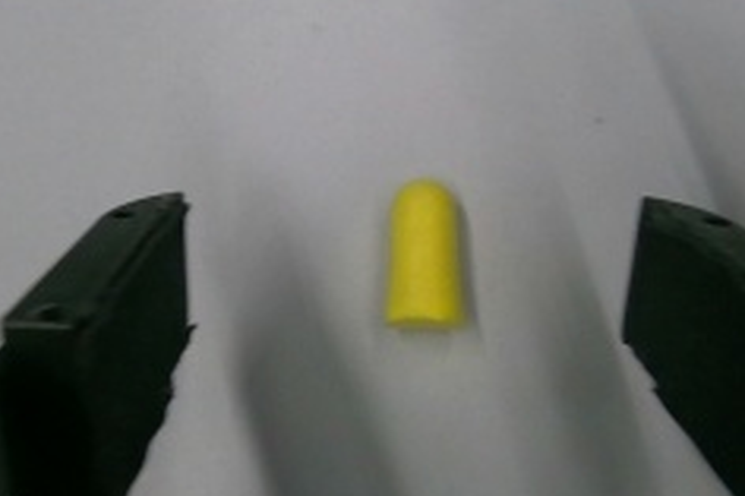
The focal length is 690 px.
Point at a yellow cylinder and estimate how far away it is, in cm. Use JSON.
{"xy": [421, 251], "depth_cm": 10.9}
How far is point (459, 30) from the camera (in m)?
0.130
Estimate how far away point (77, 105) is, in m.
0.132
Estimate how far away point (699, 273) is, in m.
0.076
